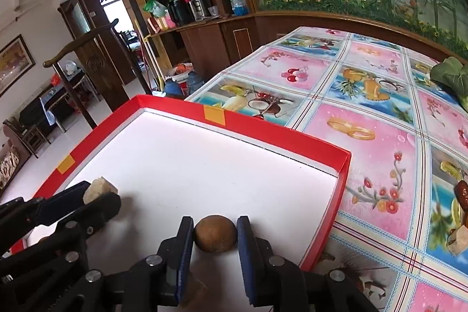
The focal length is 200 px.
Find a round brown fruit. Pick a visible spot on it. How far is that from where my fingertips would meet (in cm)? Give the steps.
Where the fingertips would meet: at (215, 228), depth: about 12.9 cm
Round brown fruit: at (215, 234), depth: about 10.4 cm
Ahead = object depth - fingertip depth = 10.4 - 12.9 = -2.5 cm
Right of the fingertips: about 0.0 cm
Down from the fingertips: about -0.4 cm
Distance = sqrt(ahead^2 + right^2 + down^2) = sqrt((-2.5)^2 + 0.0^2 + (-0.4)^2) = 2.5 cm
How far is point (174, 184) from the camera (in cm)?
16.3
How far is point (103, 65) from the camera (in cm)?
79.6
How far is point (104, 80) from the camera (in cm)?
82.7
